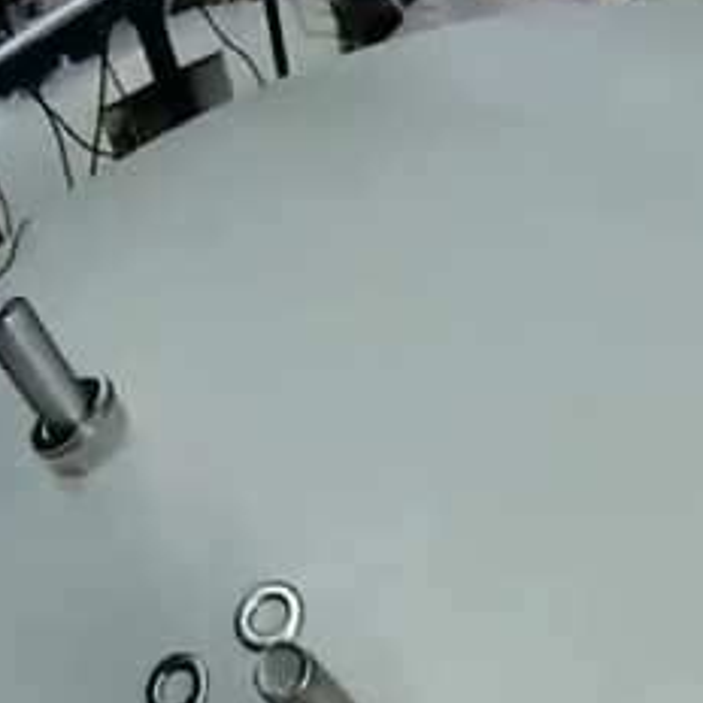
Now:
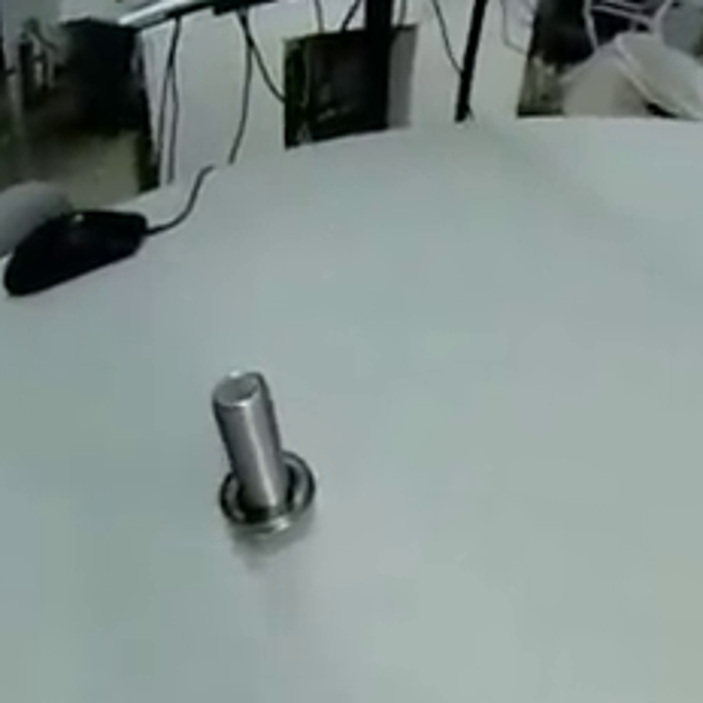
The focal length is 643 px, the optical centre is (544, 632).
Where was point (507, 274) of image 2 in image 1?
[303, 172]
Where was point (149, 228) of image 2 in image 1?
out of view
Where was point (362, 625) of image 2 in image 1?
[177, 498]
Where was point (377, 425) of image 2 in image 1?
[183, 329]
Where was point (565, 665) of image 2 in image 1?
[397, 453]
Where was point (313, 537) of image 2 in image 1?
[129, 443]
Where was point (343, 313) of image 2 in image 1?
[150, 263]
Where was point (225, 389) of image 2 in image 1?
out of view
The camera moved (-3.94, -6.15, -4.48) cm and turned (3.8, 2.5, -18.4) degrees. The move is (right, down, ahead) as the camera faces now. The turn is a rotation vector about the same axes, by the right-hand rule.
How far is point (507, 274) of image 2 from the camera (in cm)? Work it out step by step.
Match in image 1: (303, 172)
Lens distortion: too large to triangulate
Depth by eye ≈ 32.4 cm
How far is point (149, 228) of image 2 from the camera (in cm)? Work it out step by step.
Match in image 1: out of view, so can't triangulate
Depth by eye ≈ 31.0 cm
